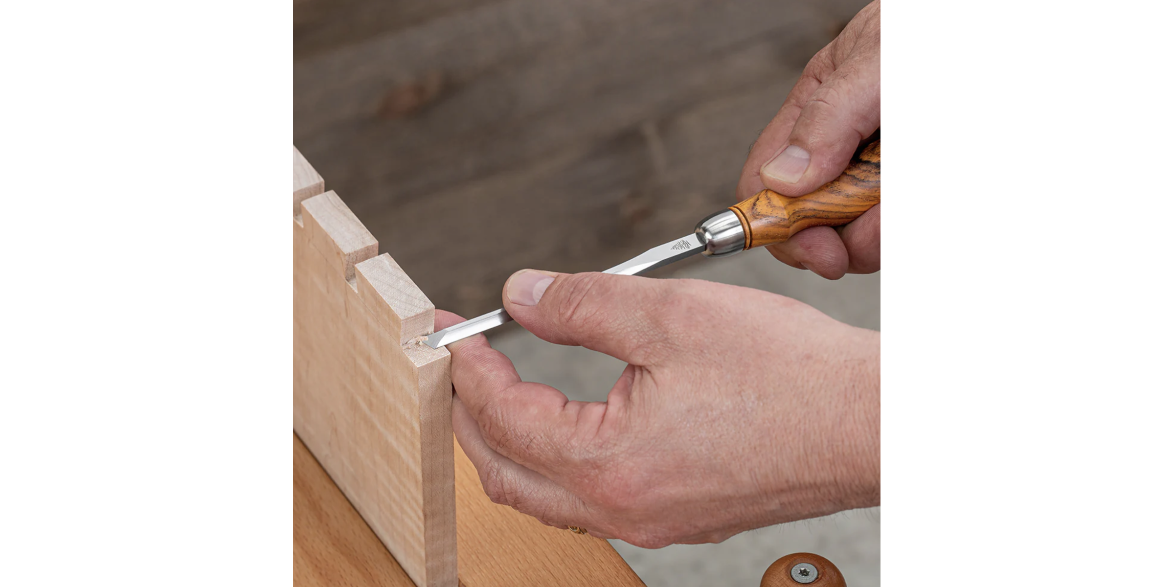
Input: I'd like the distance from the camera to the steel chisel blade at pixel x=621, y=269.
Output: 26.7 inches
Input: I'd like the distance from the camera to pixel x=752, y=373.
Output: 24.0 inches
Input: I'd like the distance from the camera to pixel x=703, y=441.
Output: 24.1 inches
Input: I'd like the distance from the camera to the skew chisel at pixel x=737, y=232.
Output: 27.1 inches
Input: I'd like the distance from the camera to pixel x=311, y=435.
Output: 29.5 inches
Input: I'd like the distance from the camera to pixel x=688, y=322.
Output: 24.5 inches
